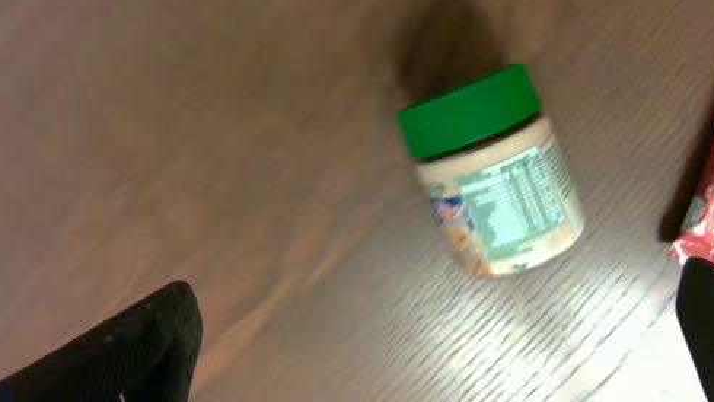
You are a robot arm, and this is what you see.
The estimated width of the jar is 5.9 cm.
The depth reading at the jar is 19.5 cm.
